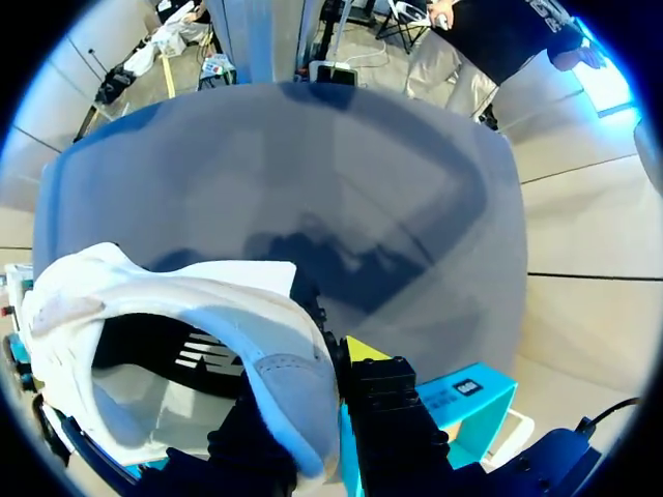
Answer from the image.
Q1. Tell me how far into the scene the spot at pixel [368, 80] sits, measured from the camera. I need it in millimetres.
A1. 1200mm

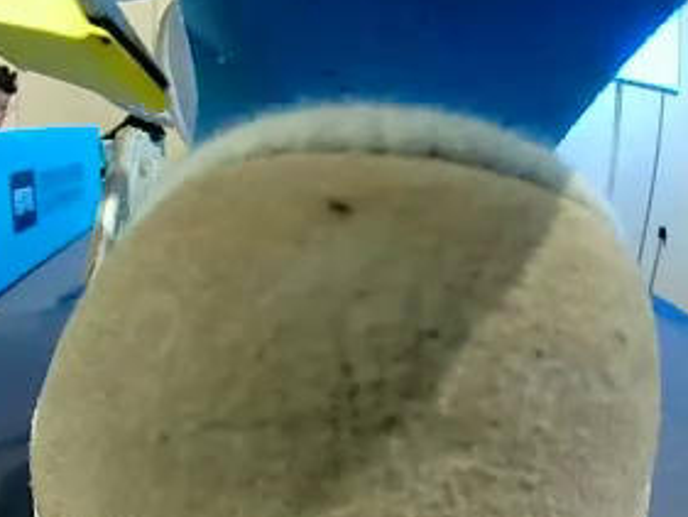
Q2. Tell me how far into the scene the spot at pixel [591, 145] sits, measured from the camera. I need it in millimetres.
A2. 2118mm

